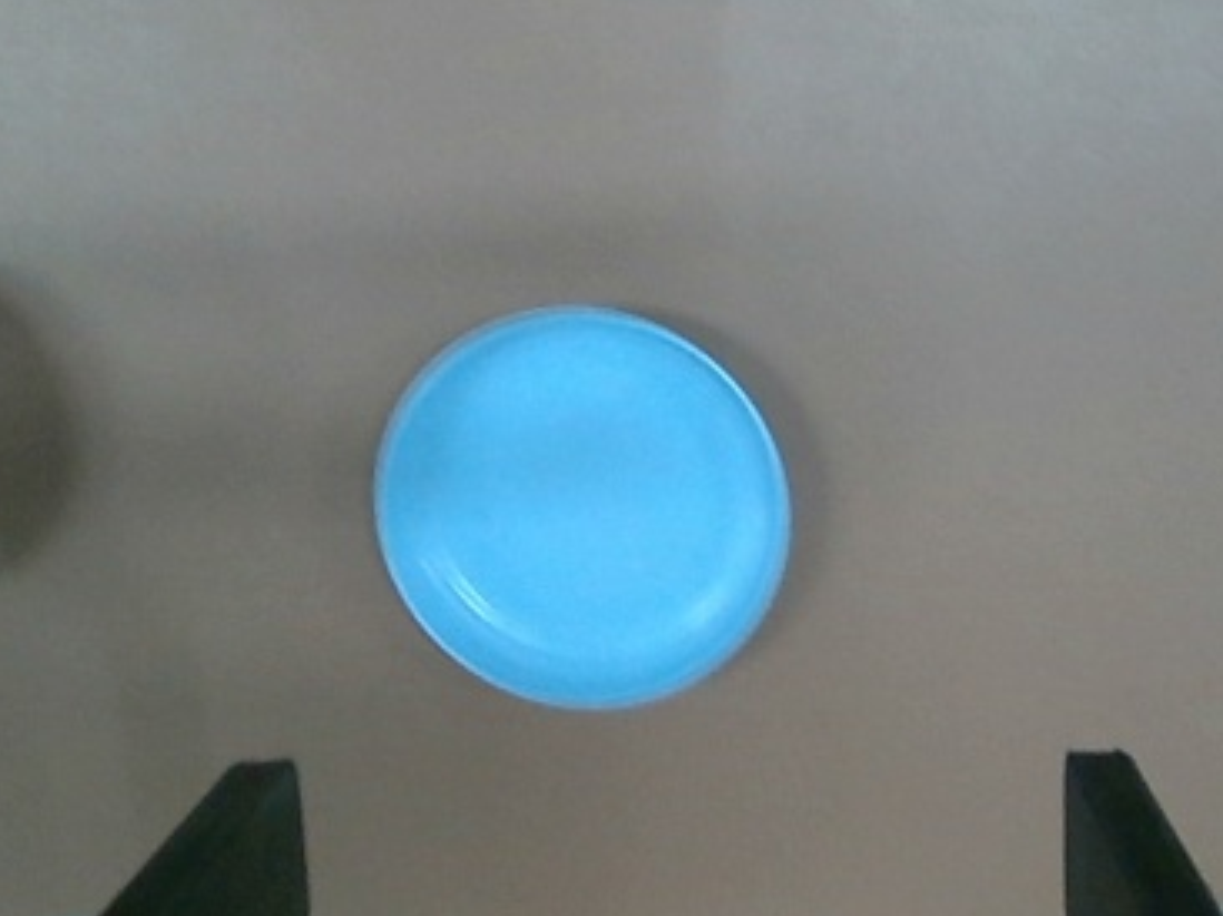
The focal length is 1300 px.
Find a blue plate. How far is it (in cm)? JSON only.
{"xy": [579, 476], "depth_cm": 63.1}
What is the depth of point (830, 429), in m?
0.632
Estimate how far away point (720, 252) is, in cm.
62.1
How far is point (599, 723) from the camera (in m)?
0.659
